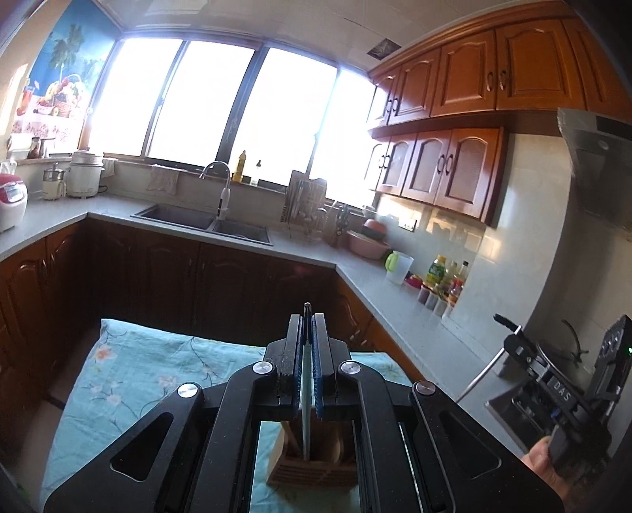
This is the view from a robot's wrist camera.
Input: Determine whether the blue floral cloth at x=130, y=379 is positioned at a distance of less than 200 mm from the camera.
Output: no
Input: Between the grey L-shaped counter at x=379, y=284 and the wooden utensil holder at x=312, y=468, which is nearer the lens?
Output: the wooden utensil holder
Input: Estimate how far from the lens the sink at x=205, y=221 is. No need to be exact.
Output: 1394 mm
Input: distance camera the spot at x=309, y=207
No need to be exact.
Output: 1545 mm
Input: In this picture, how far from the camera is the spot at x=102, y=208? No need to be exact.
Output: 1006 mm
Input: Tell me the distance between the camera and the spot at x=273, y=274. No need to be exact.
Output: 1250 mm
Input: Distance of the spot at x=162, y=333 from the lens? No need to be exact.
Output: 487 mm
